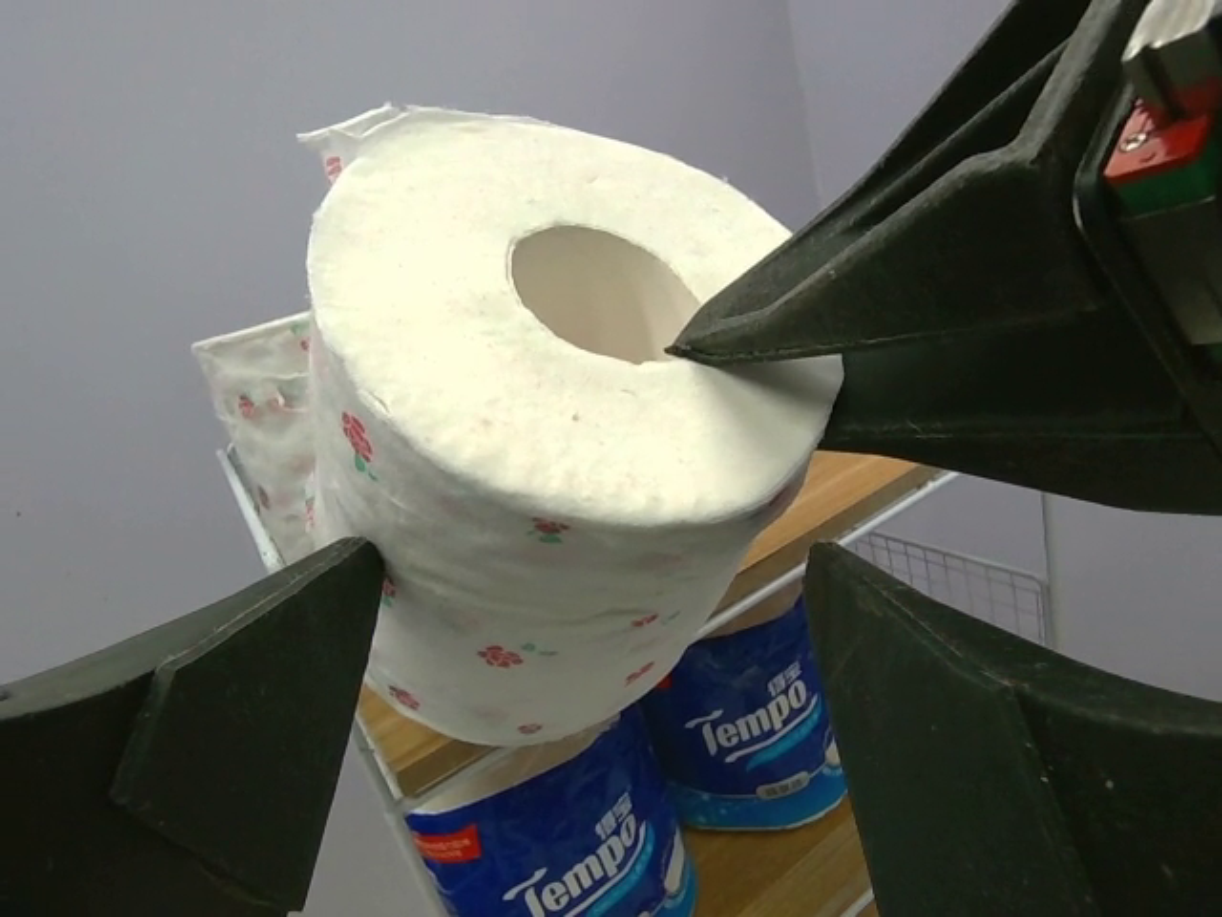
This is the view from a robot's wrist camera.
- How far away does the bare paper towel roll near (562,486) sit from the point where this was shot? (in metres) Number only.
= 0.108
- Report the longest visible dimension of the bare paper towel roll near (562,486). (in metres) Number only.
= 0.134
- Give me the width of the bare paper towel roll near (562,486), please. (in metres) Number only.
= 0.090
